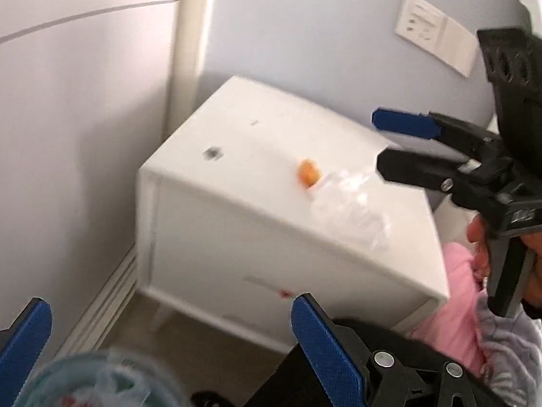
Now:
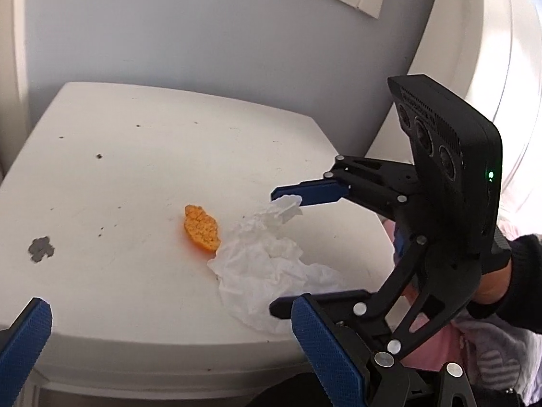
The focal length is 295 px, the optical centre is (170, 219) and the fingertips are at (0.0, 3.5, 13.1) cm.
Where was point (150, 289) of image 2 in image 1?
[274, 192]
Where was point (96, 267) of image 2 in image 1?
[244, 172]
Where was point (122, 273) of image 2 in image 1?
[259, 179]
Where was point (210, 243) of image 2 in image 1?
[313, 180]
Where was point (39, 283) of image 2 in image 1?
[208, 169]
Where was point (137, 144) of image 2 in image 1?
[279, 124]
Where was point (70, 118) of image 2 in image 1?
[236, 96]
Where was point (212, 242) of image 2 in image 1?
[314, 180]
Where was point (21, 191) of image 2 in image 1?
[202, 125]
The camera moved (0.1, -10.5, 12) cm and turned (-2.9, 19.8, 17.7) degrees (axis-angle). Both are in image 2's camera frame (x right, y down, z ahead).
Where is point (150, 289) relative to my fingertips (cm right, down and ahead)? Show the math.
Match in image 1: (274, 192)
Lens distortion: small
With the camera's turn undone = (274, 192) rotated by (2.9, -19.8, -17.7) degrees = (155, 165)
Disparity in y = 165 - 289 = -124 px
Pixels from centre = 165 - 219 = -54 px
Depth = (focal length · move down - pixels from centre · move ahead) / disparity = (295 · (-10.5) - (-54) · 12) / (-124) = (-3097.5 - (-648)) / (-124) = -2449.5 / (-124) = 19.8 cm
Right of the camera = (x - centre x) · depth / focal length = (150 - 170) · 19.8 / 295 = -1.3 cm
Down from the camera = (y - centre y) · depth / focal length = (289 - 219) · 19.8 / 295 = 4.7 cm
Offset = (right, down, depth) - fingertips = (-1.3, 4.7, 19.8) - (0.0, 3.5, 13.1) = (-1.3, 1.2, 6.7) cm
Is that point where the fingertips would close? no
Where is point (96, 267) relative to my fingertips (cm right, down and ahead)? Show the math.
Match in image 1: (244, 172)
Lens distortion: small
With the camera's turn undone = (244, 172) rotated by (2.9, -19.8, -17.7) degrees = (122, 153)
Disparity in y = 153 - 267 = -114 px
Pixels from centre = 153 - 219 = -66 px
Depth = (focal length · move down - pixels from centre · move ahead) / disparity = (295 · (-10.5) - (-66) · 12) / (-114) = (-3097.5 - (-792)) / (-114) = -2305.5 / (-114) = 20.2 cm
Right of the camera ≈ -5.3 cm
Down from the camera ≈ 3.4 cm
Offset = (right, down, depth) - fingertips = (-5.3, 3.4, 20.2) - (0.0, 3.5, 13.1) = (-5.3, -0.1, 7.1) cm
Is that point where the fingertips would close? no
